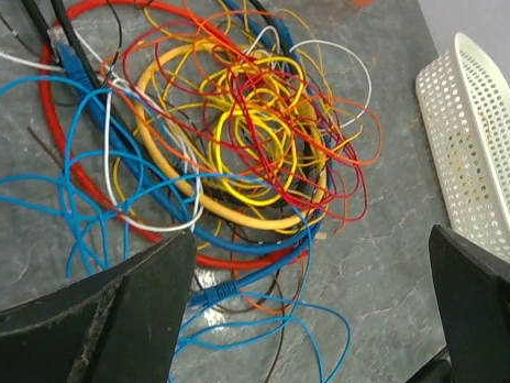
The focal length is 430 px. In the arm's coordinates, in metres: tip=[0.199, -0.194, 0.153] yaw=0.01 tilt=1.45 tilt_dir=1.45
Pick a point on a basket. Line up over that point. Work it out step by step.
Basket: at (497, 200)
Spot straight below the gripper: (121, 310)
Offset right in the picture ≈ 0.393 m
Offset up in the picture ≈ 0.183 m
Picture right, in the arm's axes = (cos(yaw), sin(yaw)) = (cos(0.01), sin(0.01)) = (1.000, 0.010)
Picture up, in the arm's axes = (-sin(yaw), cos(yaw)) = (-0.010, 1.000)
Move = offset right * picture right + offset up * picture up = 0.393 * (1.000, 0.010) + 0.183 * (-0.010, 1.000) = (0.391, 0.187) m
Target = tip + move = (0.199, -0.194) + (0.391, 0.187) = (0.590, -0.007) m
Distance to move = sqrt(0.391^2 + 0.187^2) = 0.433 m
Lined up to begin with (within 0.02 m)? 0.433 >= 0.02, so no
